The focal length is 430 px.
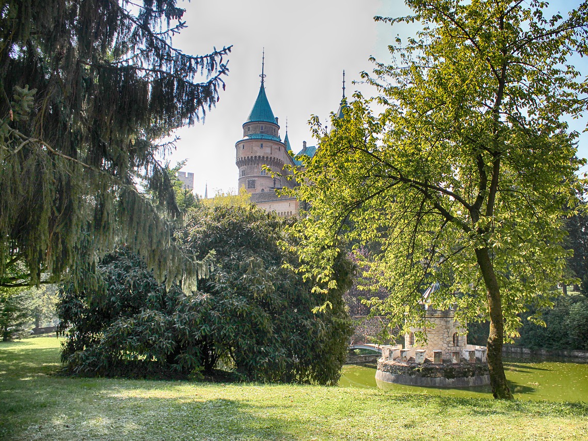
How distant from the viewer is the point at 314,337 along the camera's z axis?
1141 centimetres

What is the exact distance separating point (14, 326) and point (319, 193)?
21.6m

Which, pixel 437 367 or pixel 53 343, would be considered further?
pixel 53 343

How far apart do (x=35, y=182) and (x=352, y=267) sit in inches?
370

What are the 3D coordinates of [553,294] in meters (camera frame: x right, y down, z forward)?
(5.51, 1.57, 8.93)

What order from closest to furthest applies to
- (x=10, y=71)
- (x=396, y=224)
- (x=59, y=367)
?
(x=10, y=71) < (x=396, y=224) < (x=59, y=367)

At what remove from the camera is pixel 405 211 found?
9085mm

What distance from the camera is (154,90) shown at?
18.1 ft

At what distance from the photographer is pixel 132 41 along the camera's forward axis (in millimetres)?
5682

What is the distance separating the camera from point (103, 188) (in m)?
5.18

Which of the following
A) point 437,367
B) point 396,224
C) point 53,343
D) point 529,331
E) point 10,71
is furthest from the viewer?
point 529,331

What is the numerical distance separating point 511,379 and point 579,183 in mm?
13537

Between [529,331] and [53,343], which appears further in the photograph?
[529,331]

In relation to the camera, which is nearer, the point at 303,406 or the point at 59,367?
the point at 303,406

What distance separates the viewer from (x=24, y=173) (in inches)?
171

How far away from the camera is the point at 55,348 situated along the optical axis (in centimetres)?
1910

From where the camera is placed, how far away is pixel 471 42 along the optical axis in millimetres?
8676

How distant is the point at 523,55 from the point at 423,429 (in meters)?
7.12

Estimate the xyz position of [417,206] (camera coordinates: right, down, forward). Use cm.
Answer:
(269, -32, 926)

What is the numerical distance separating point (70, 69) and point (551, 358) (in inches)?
1200

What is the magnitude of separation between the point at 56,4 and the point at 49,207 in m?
2.08

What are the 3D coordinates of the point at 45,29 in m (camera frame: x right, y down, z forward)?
(-2.70, -2.08, 4.71)

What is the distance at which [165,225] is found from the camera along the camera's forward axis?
6.26m
